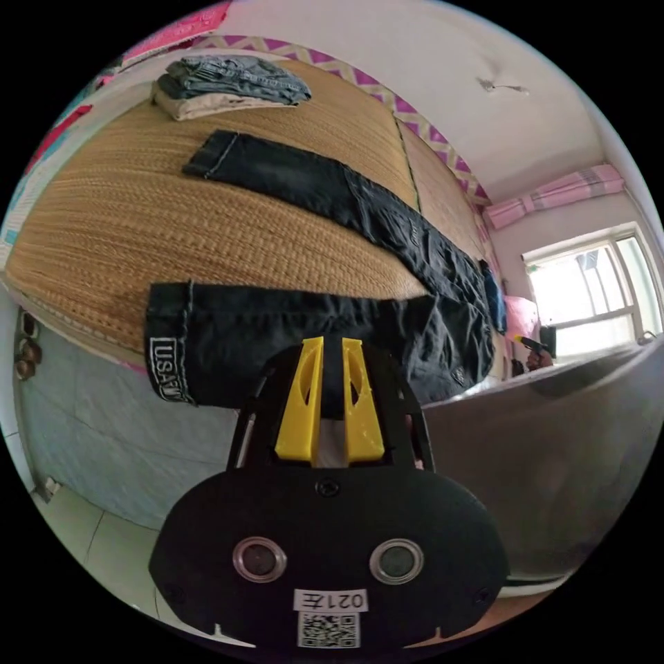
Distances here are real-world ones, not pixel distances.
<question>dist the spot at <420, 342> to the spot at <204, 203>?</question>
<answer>About 40.0 cm.</answer>
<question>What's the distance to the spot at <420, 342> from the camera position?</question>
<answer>About 32.3 cm.</answer>
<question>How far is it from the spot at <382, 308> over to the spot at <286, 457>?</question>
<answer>About 29.0 cm.</answer>
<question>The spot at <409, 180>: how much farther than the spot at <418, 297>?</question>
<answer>About 16.3 cm.</answer>
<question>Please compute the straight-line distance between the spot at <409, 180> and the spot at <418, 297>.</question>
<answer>About 51.9 cm.</answer>
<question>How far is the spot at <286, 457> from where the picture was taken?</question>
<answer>About 6.1 cm.</answer>
